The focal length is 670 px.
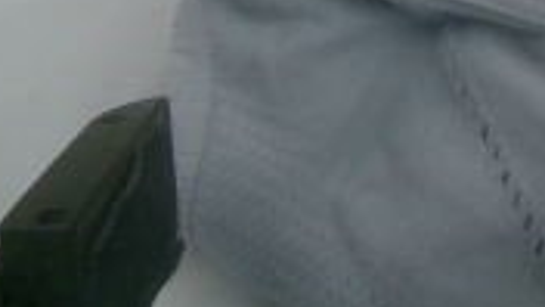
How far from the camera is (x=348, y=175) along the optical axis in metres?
0.138

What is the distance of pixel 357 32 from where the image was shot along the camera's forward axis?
14.2cm

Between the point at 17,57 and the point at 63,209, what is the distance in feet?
0.409

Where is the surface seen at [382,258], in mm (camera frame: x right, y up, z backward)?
(21, -20, -130)

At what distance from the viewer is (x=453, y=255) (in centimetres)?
12.6

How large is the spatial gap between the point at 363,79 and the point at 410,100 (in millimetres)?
11

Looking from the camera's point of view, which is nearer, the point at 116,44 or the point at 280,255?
the point at 280,255

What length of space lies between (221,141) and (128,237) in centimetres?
5.7

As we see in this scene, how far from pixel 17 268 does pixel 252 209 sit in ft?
0.223

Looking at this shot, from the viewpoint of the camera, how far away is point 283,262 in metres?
0.135

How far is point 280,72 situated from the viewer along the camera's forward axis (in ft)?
0.459

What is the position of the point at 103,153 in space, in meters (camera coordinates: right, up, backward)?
(-0.020, 0.000, -0.083)

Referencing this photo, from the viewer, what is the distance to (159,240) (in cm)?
9.1

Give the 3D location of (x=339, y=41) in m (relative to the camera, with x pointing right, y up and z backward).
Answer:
(0.014, 0.024, -0.141)

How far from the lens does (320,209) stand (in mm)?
135

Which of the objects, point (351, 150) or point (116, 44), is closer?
point (351, 150)

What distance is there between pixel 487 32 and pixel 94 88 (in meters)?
0.103

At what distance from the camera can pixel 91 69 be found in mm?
184

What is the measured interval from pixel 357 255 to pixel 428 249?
1.4cm

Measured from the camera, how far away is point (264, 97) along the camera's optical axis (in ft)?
0.457
